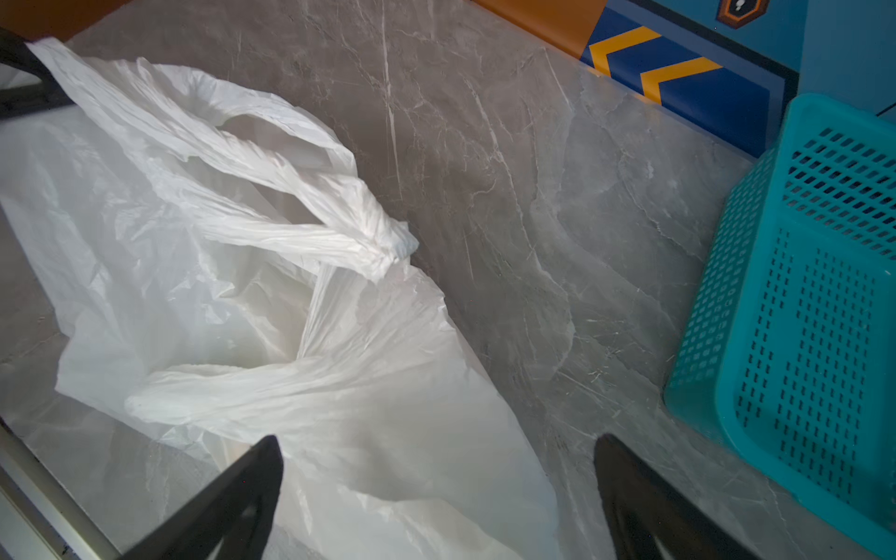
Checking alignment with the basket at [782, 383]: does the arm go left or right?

Right.

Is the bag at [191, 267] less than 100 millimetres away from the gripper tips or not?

No.

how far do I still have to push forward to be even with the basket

181 millimetres.

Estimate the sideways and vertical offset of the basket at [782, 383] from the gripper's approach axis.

Right by 349 millimetres; down by 148 millimetres.

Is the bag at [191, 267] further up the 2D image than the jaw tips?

Yes.

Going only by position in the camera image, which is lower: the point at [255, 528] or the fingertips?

The point at [255, 528].

